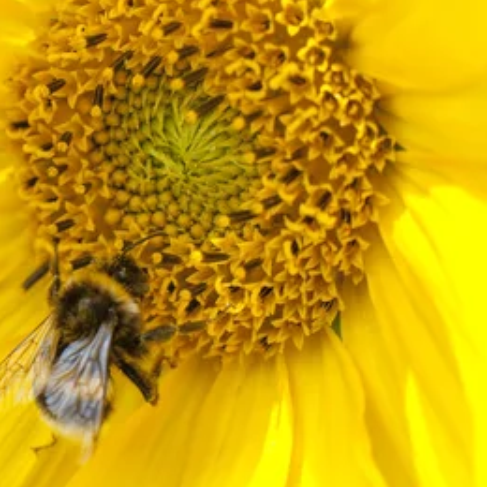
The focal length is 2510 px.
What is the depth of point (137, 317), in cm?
19.9
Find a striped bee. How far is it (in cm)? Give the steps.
Location: (85, 347)
Opposite edges: (42, 416), (162, 233)
Size in pixels = √((162 − 42)² + (416 − 233)²) = 219 px
True size ≈ 1.7 cm
Depth = focal length × true size ÷ size in pixels = 2510 × 1.7 ÷ 219 = 19.5 cm
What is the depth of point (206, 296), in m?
0.199
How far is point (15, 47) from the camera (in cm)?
20.6
